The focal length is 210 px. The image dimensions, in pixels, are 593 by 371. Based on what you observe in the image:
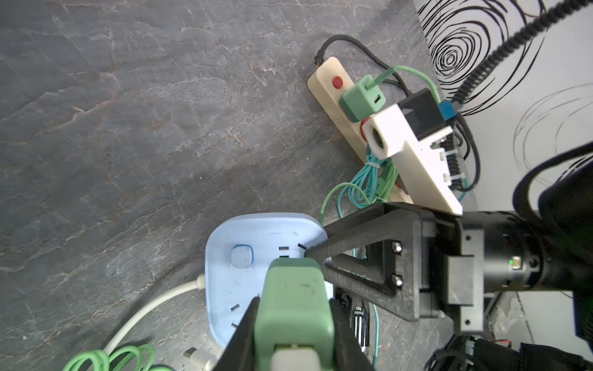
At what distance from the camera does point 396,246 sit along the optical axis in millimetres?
137

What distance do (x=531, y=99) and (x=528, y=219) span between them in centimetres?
51.9

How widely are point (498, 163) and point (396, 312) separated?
0.608 meters

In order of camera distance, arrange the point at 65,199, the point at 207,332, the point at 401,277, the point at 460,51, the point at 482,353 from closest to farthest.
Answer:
the point at 401,277 < the point at 65,199 < the point at 207,332 < the point at 482,353 < the point at 460,51

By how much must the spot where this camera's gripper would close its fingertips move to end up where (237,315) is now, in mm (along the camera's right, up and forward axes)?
(-43, -40, 61)

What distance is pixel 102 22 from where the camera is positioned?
19.2 centimetres

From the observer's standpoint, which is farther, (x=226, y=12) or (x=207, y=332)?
(x=226, y=12)

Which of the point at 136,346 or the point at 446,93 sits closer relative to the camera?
the point at 136,346

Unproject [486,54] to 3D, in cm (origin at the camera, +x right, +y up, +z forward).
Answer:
(46.7, 30.3, 50.4)

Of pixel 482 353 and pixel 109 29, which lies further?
pixel 482 353

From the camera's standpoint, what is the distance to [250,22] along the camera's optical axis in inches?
10.87

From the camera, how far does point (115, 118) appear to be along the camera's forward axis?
185mm

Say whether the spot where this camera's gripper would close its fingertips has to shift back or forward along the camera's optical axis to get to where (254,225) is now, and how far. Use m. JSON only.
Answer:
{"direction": "forward", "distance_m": 0.062}

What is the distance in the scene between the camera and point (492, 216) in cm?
15.2

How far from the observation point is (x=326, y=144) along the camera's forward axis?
0.307 m

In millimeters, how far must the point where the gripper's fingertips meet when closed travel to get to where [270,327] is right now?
31

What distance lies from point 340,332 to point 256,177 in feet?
0.626

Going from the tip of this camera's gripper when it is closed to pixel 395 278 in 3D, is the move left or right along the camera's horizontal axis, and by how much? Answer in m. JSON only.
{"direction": "right", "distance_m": 0.067}

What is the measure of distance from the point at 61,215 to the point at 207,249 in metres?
0.115

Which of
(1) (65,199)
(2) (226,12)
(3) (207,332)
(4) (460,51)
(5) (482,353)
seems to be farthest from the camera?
(4) (460,51)

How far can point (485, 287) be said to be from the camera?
14.2cm

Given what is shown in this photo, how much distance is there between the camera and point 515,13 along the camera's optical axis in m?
0.453

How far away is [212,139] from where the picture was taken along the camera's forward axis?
0.224m

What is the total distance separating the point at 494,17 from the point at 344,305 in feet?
2.244

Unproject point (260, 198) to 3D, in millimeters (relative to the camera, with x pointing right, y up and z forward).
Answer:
(-40, -12, 241)

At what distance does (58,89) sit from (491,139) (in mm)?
780

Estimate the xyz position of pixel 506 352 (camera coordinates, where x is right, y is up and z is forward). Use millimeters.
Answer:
(351, -255, 342)
